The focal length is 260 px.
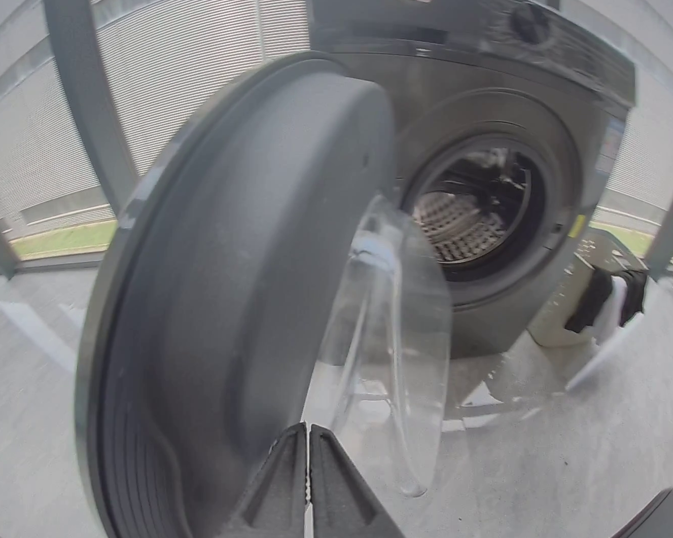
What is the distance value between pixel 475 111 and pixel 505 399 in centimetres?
73.1

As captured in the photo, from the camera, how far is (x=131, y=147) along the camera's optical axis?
2.649 feet

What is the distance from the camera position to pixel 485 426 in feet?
1.934

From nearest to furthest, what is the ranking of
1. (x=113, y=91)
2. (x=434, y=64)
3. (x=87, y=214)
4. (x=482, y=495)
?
(x=434, y=64) < (x=482, y=495) < (x=113, y=91) < (x=87, y=214)

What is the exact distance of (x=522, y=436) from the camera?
1.825ft

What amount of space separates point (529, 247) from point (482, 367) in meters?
0.420

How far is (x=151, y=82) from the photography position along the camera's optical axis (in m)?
0.678

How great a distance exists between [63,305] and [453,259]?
165.8cm

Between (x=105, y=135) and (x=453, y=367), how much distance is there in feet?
4.675

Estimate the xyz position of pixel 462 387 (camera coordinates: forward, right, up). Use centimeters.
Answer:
(68.1, 36.8, -33.1)

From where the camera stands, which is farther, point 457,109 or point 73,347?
point 73,347

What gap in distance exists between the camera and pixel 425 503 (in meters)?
0.451

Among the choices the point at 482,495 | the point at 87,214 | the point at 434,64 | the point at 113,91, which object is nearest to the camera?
the point at 434,64

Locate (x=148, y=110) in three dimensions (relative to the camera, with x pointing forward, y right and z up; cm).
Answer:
(73.7, -66.4, 60.2)

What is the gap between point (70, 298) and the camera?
35.95 inches

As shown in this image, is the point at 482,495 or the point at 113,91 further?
the point at 113,91

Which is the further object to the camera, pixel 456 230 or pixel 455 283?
pixel 456 230

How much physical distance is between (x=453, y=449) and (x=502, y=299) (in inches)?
15.21

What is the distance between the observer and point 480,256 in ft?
1.894

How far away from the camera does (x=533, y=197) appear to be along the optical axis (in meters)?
0.455

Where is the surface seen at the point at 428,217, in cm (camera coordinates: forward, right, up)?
(72.7, 26.0, 14.5)

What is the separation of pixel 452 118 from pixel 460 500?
29.80 inches

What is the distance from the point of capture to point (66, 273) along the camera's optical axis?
1.061 metres
